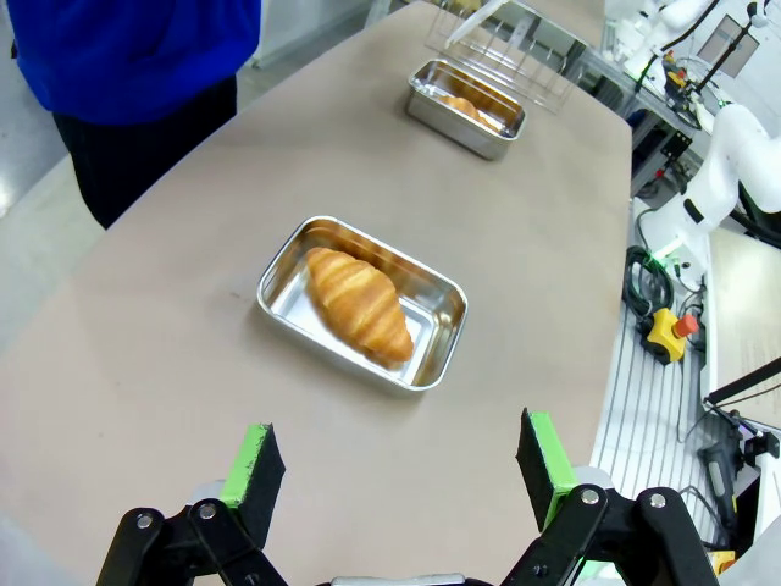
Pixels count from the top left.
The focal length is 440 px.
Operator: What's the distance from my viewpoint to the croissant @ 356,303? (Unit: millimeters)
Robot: 415 millimeters
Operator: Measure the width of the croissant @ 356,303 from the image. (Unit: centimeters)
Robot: 7.7 centimeters
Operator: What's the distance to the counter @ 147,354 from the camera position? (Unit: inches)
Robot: 14.5 inches
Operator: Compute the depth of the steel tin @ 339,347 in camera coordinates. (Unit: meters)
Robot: 0.429 meters
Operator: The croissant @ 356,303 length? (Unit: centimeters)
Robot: 12.4 centimeters
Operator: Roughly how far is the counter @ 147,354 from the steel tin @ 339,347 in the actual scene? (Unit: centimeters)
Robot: 18.7 centimeters
